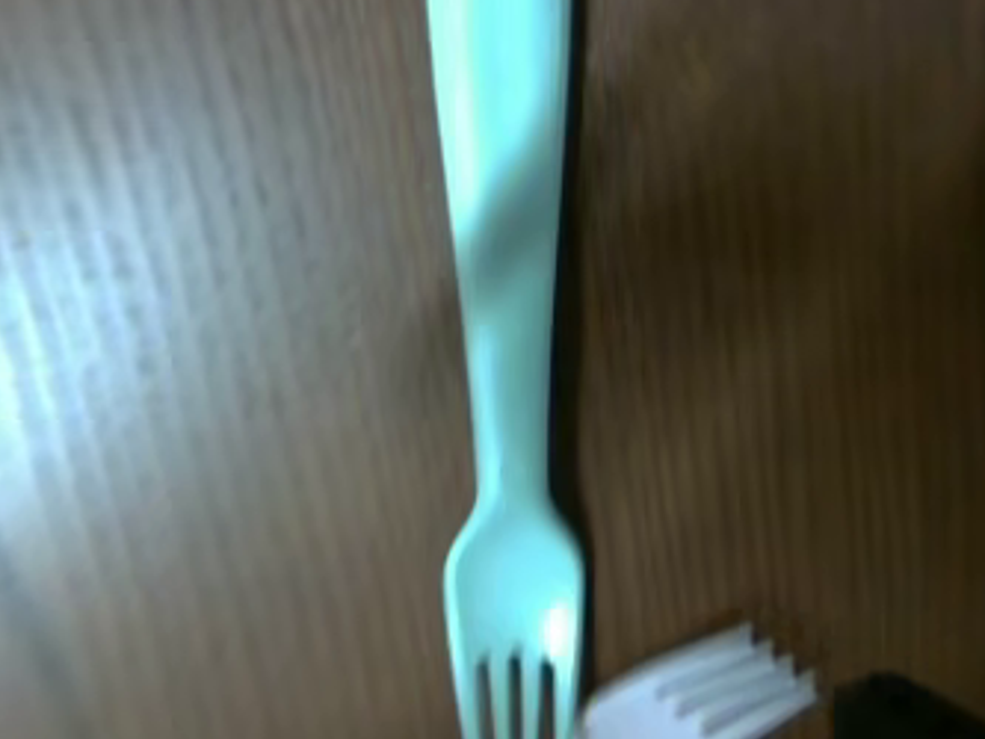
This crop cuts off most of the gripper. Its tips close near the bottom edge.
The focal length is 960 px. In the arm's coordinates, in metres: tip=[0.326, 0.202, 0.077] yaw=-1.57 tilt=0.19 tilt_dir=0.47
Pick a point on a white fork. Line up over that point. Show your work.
White fork: at (687, 710)
Going straight down, the gripper lands at: (404, 433)
Offset right in the picture: about 0.057 m
Offset up in the picture: about -0.054 m
Picture right, in the arm's axes = (cos(yaw), sin(yaw)) = (cos(-1.57), sin(-1.57)) = (0.001, -1.000)
Picture up, in the arm's axes = (-sin(yaw), cos(yaw)) = (1.000, 0.001)
Move = offset right * picture right + offset up * picture up = 0.057 * (0.001, -1.000) + (-0.054) * (1.000, 0.001) = (-0.054, -0.057) m
Target = tip + move = (0.326, 0.202) + (-0.054, -0.057) = (0.272, 0.145) m
Distance to move = sqrt((-0.054)^2 + (-0.057)^2) = 0.079 m
Lined up to begin with (within 0.02 m)? 0.079 >= 0.02, so no
